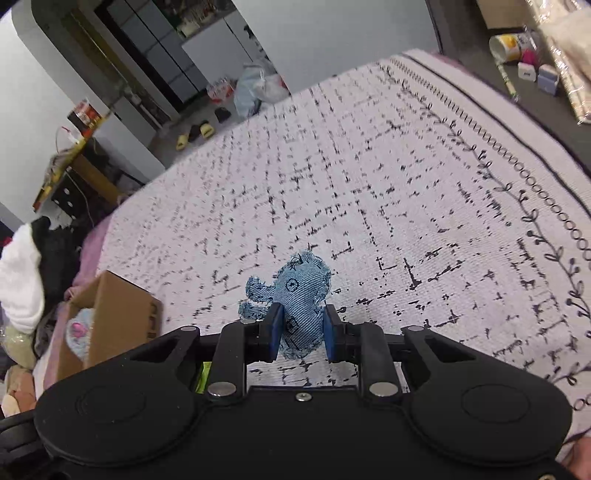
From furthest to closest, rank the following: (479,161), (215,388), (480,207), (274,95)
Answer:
(274,95) → (479,161) → (480,207) → (215,388)

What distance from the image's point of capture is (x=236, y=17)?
179.4cm

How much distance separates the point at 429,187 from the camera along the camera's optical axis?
0.857 ft

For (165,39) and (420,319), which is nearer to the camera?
(420,319)

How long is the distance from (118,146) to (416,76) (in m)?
1.837

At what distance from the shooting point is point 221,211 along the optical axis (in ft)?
1.336

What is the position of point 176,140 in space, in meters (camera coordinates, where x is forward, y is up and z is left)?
(2.312, 0.996, 1.211)

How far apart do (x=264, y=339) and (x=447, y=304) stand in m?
0.163

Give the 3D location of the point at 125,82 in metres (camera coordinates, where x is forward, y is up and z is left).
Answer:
(2.302, 1.890, 2.069)

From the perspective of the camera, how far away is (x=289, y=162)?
1.296 feet

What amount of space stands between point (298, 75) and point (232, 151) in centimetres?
108.9

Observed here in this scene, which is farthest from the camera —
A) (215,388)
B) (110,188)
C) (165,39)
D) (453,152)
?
(165,39)

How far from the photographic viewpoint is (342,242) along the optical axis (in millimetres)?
276

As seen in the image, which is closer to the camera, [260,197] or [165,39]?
[260,197]

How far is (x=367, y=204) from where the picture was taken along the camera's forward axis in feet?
0.944

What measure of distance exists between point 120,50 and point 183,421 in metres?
3.718

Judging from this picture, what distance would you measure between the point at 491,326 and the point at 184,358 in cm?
20.1

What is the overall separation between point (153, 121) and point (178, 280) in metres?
3.198

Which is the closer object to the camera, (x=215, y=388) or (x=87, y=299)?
(x=215, y=388)

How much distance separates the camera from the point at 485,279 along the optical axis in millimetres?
185

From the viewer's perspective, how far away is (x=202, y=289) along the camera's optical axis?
0.328 metres

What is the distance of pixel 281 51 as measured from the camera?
3.871 ft

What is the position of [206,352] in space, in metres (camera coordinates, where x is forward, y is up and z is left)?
(0.086, -0.037, 0.034)
